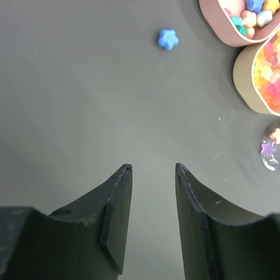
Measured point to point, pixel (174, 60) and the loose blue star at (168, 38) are 1.2 inches apart.
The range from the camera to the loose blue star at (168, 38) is 10.2 inches.
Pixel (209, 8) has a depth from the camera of 10.1 inches.
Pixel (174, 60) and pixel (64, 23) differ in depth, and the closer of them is pixel (64, 23).
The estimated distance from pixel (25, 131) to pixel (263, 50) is 12.1 inches.
